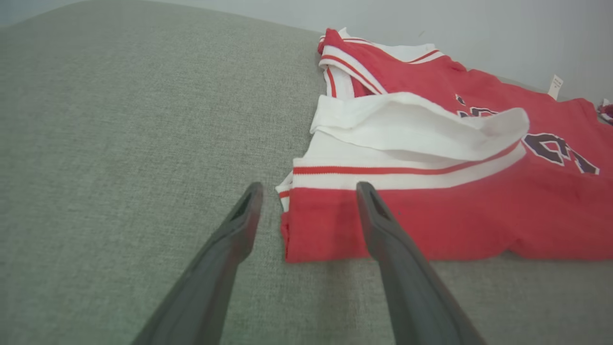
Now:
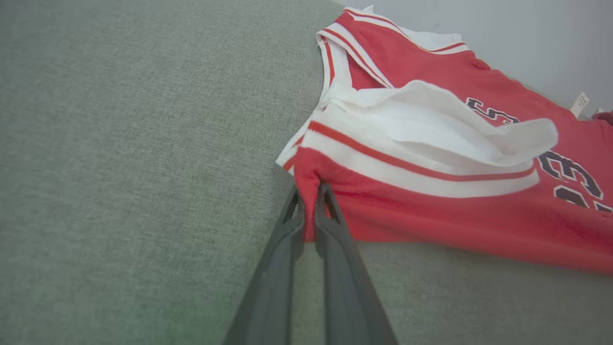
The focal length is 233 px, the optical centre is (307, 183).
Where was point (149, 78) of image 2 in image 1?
[101, 194]
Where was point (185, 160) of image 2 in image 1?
[149, 305]
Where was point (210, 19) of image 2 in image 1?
[172, 93]
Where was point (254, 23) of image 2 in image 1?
[222, 87]
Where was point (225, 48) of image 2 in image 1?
[190, 130]
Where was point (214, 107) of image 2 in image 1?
[180, 219]
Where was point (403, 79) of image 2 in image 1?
hidden
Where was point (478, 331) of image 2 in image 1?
out of view
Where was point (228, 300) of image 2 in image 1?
out of view
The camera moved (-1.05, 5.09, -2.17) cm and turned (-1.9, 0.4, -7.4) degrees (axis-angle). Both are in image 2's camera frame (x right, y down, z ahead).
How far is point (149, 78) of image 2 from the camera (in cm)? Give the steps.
Same point in image 1: (101, 194)
Lens distortion: too large to triangulate
Depth ≈ 13.5 cm
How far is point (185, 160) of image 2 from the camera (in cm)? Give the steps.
Same point in image 1: (149, 305)
Lens distortion: small
With the camera's turn undone = (149, 305) rotated by (1.9, -0.4, 7.4) degrees = (135, 275)
Parallax in y = 275 - 160 = 115 px
Pixels from centre = 275 - 183 = 92 px
Depth = (focal length · move down - pixels from centre · move ahead) / parallax = (233 · 5.09 - 92 · (-2.17)) / 115 = (1185.97 - (-199.64)) / 115 = 1385.61 / 115 = 12.0 cm
